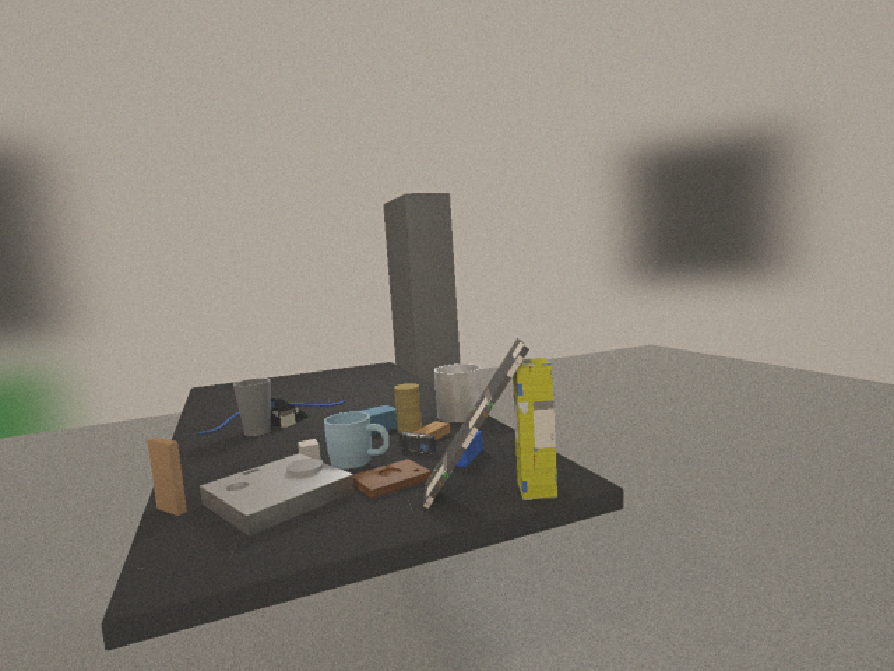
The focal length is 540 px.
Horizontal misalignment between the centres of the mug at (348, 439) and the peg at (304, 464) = 102mm
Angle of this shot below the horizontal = 8 degrees
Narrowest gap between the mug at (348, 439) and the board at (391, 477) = 30mm
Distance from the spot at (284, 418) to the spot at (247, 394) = 94mm
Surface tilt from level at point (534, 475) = 90 degrees
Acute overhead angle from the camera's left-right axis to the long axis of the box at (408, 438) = 33 degrees
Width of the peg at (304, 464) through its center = 50mm
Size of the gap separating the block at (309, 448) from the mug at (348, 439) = 19mm
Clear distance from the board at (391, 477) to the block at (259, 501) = 9mm
